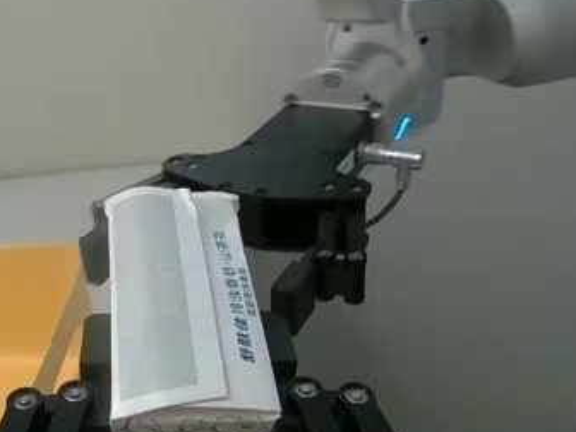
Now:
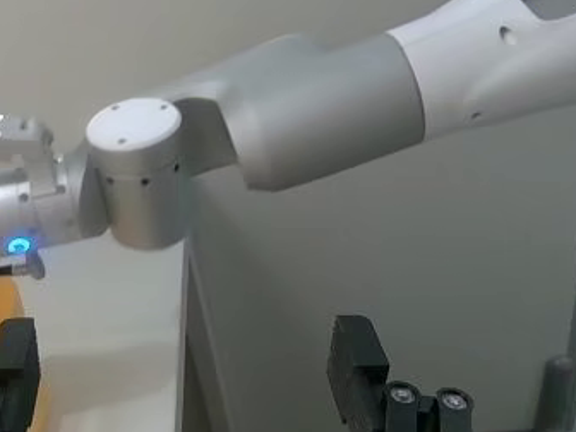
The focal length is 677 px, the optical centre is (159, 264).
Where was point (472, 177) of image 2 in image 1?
[541, 183]
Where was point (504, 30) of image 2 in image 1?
moved
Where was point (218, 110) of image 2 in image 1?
moved
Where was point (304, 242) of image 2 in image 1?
hidden
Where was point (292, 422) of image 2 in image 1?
hidden
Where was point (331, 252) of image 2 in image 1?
[387, 251]
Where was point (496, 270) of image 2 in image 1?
[558, 281]
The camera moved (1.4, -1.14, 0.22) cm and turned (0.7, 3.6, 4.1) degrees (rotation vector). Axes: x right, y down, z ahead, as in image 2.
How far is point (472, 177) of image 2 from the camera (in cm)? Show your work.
Match in image 1: (541, 183)
Lens distortion: small
Without the rotation = (541, 183) rotated by (-0.7, -3.6, -4.1) degrees = (480, 169)
Parallax in x = 480 − 472 = 8 px, too small to triangulate
Estimated depth ≈ 95.0 cm
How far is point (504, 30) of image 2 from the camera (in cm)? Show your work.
Match in image 1: it moved, so can't triangulate
Estimated depth ≈ 36.6 cm
